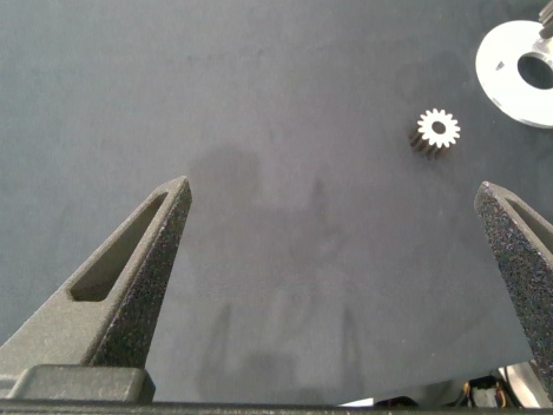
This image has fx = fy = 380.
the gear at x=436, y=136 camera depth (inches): 14.6
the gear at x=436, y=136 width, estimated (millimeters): 39
